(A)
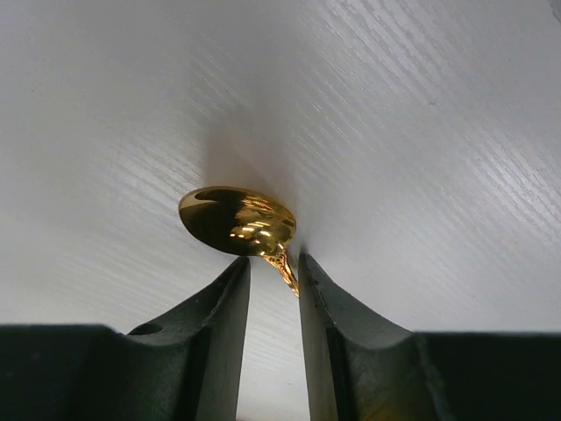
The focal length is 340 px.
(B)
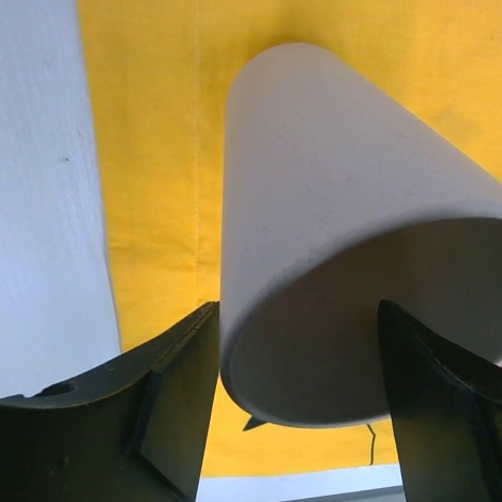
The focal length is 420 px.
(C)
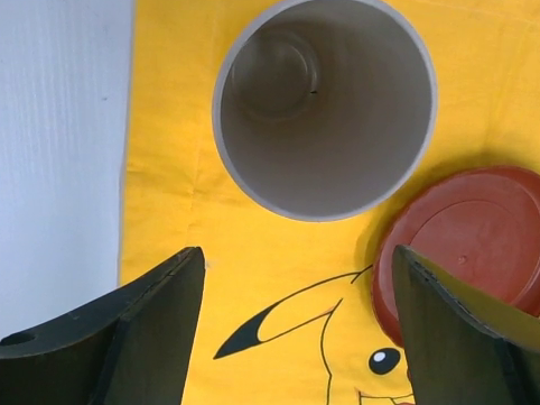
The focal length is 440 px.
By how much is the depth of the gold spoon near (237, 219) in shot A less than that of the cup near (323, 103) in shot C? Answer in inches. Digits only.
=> 6.2
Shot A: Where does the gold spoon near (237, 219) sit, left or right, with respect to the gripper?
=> left
